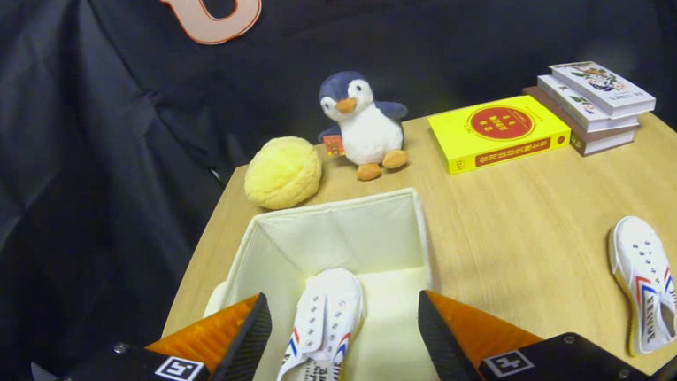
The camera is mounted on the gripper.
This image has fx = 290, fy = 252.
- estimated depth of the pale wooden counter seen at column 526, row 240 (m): 0.34
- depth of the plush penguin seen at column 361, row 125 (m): 0.52
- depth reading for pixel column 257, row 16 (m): 0.60
